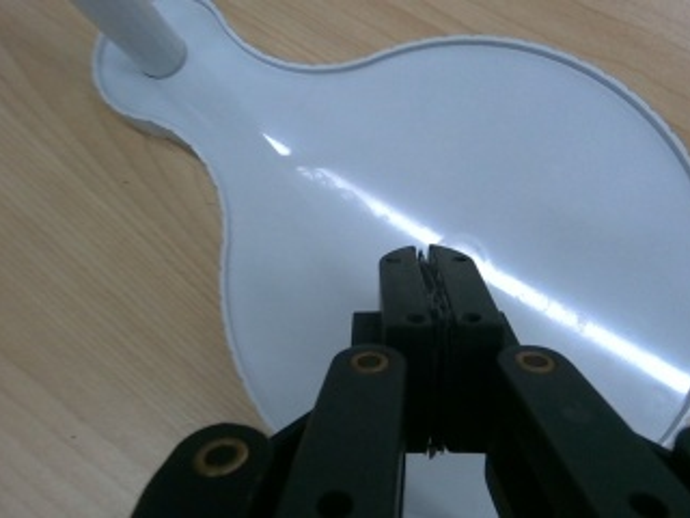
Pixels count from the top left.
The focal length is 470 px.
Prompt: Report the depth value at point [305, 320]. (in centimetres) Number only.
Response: 16.4

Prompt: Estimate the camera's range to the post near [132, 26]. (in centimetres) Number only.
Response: 16.9

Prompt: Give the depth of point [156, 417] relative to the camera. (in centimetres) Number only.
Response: 18.2

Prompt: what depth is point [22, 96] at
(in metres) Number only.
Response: 0.219

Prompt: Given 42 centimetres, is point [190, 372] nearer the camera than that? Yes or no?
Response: yes

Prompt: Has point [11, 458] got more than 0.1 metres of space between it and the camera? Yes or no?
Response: yes

